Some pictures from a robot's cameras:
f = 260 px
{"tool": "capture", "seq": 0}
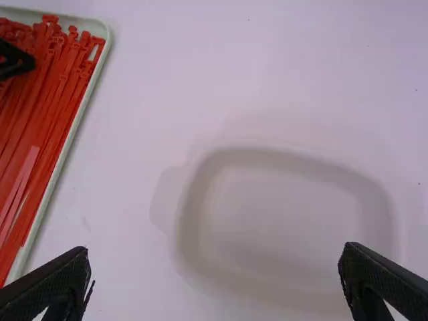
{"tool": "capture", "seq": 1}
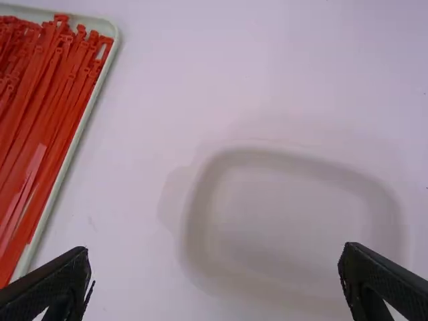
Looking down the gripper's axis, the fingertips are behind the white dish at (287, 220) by fourteen centimetres.
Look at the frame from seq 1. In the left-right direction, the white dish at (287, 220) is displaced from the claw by seven centimetres to the right.
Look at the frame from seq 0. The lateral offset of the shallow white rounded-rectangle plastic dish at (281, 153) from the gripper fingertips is seven centimetres to the right.
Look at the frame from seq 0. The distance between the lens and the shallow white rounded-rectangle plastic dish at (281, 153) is twenty-eight centimetres.
